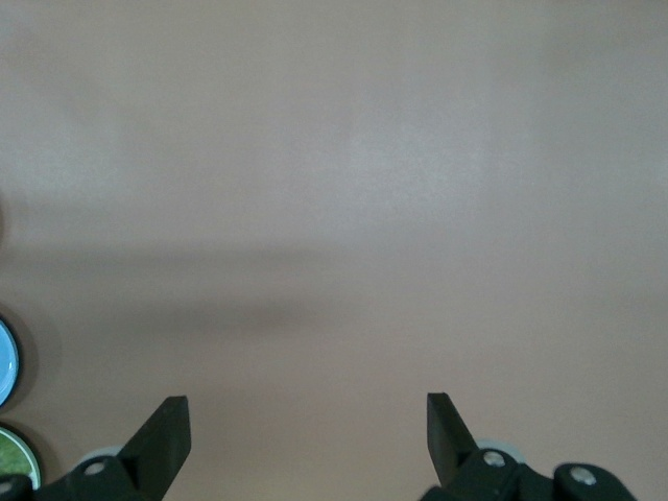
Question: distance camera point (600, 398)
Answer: Depth: 64.1 centimeters.

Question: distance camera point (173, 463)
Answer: Depth: 13.4 centimeters.

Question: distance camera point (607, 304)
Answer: Depth: 62.4 centimeters.

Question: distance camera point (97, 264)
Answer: Depth: 61.1 centimeters.

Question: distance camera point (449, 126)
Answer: Depth: 59.2 centimeters.

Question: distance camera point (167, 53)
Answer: Depth: 57.8 centimeters.

